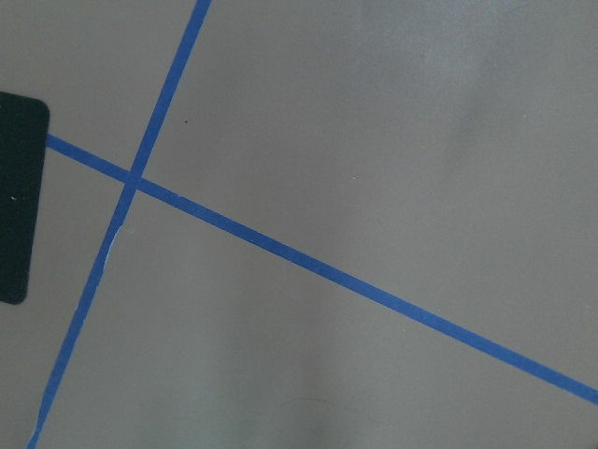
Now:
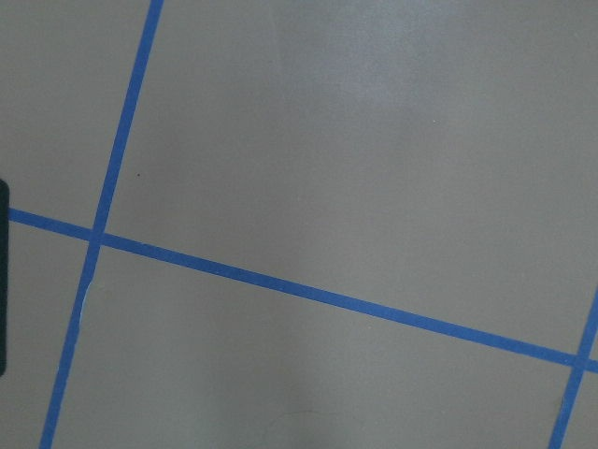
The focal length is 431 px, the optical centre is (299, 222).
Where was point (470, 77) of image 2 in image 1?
[579, 71]
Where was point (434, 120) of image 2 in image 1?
[525, 114]
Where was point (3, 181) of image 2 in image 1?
[45, 104]
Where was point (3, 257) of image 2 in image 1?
[36, 184]
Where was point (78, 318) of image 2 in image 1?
[104, 260]
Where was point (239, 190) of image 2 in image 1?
[290, 156]
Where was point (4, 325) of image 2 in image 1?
[29, 253]
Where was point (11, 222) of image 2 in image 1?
[48, 148]
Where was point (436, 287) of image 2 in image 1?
[486, 301]
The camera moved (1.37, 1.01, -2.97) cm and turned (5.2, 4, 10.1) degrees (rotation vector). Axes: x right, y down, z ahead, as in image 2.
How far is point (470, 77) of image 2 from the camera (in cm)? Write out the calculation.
Match in image 1: (579, 71)
Lens distortion: small
With the camera's turn undone = (579, 71) rotated by (-5.2, -4, -10.1) degrees = (506, 78)
Disparity in x = 506 - 470 = 36 px
Pixels from centre = 506 - 299 = 207 px
Depth = (focal length × move right - pixels from centre × move ahead) / disparity = (431 × 1.37 - 207 × (-2.97)) / 36 = (590.47 - (-614.79)) / 36 = 1205.26 / 36 = 33.5 cm
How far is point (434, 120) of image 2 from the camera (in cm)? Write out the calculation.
Match in image 1: (525, 114)
Lens distortion: small
With the camera's turn undone = (525, 114) rotated by (-5.2, -4, -10.1) degrees = (466, 124)
Disparity in x = 466 - 434 = 32 px
Pixels from centre = 466 - 299 = 167 px
Depth = (focal length × move right - pixels from centre × move ahead) / disparity = (431 × 1.37 - 167 × (-2.97)) / 32 = (590.47 - (-495.99)) / 32 = 1086.46 / 32 = 34.0 cm
